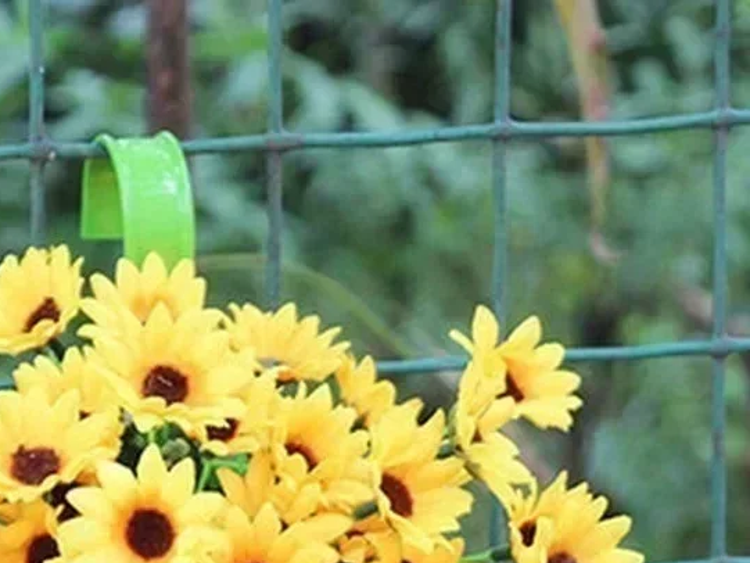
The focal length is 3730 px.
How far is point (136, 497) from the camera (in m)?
1.032
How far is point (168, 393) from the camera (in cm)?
105.4
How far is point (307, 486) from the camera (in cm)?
105.7
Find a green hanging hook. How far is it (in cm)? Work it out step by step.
Pixel: (140, 197)
Edge pixels: (108, 135), (173, 264)
Span in the image = √((173 - 108)² + (264 - 135)²) = 144 px
Physical span ≈ 4.3 cm
Depth = focal length · physical span / span in the image = 3730 · 4.3 / 144 = 111.4 cm
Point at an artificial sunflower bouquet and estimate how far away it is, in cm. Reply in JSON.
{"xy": [175, 516], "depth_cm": 103.1}
